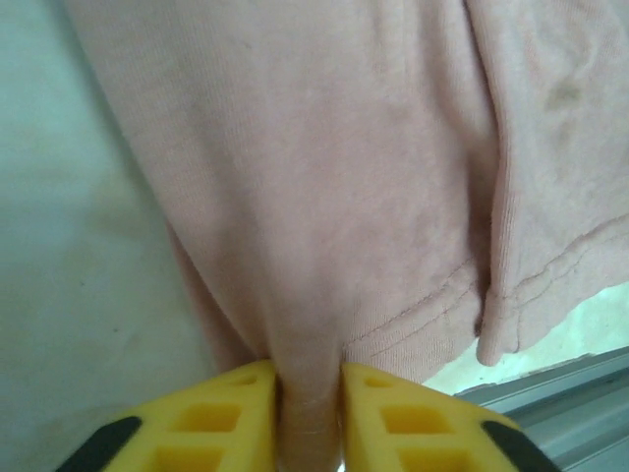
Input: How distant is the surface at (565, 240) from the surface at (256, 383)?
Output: approx. 148 mm
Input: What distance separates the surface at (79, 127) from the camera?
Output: approx. 81 mm
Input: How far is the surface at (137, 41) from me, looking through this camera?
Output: approx. 80 mm
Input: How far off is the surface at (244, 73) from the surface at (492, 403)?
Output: approx. 155 mm
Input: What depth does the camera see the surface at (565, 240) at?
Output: approx. 161 mm
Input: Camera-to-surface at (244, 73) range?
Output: approx. 88 mm
